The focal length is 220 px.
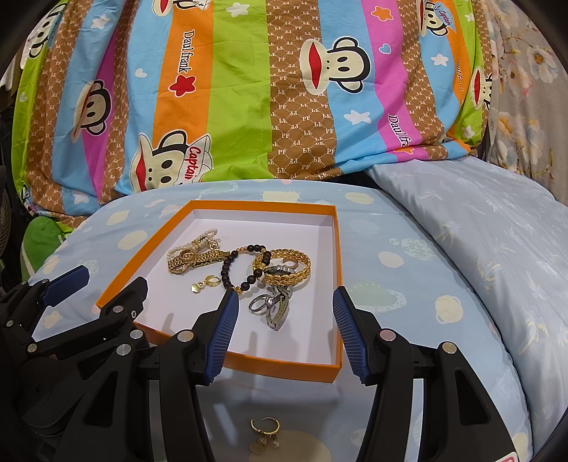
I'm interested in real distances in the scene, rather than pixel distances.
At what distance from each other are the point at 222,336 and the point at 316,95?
21.62 inches

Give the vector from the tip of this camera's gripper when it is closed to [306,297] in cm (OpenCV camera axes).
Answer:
(1.8, 1.6, 6.5)

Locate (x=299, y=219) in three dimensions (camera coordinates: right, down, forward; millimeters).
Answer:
(18, -26, 292)

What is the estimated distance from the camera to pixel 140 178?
42.5 cm

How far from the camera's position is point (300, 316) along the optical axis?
177 mm

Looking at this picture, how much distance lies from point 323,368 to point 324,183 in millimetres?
357

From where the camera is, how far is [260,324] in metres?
0.17

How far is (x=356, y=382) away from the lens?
0.12m

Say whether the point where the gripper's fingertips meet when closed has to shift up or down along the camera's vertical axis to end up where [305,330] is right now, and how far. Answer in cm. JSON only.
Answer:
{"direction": "down", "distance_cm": 3.6}

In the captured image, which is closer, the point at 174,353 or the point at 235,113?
the point at 174,353

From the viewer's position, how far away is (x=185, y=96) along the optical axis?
405 millimetres

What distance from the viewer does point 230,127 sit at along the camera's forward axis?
1.410 ft

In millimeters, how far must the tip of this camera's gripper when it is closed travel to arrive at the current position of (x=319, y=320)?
59

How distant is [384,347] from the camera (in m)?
0.07

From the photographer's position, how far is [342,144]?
42.9cm

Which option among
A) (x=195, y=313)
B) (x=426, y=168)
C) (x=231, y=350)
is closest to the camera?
(x=231, y=350)

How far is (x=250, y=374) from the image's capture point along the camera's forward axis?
0.435ft

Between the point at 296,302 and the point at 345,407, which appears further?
the point at 296,302

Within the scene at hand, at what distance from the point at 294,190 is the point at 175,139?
30.6 cm

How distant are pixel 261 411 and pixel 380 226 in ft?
0.88

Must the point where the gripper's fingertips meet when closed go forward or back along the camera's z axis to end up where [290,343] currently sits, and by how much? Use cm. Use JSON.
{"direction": "forward", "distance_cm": 2.6}

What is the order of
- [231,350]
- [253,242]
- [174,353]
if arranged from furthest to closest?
[253,242] > [231,350] > [174,353]

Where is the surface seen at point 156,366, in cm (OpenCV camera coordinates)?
(-4.7, 4.7, 6.0)

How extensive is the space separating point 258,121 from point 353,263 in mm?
379

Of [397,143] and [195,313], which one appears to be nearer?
[195,313]

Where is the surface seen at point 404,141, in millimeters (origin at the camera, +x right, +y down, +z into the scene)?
(294, -241, 447)

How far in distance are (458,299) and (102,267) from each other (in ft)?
1.43
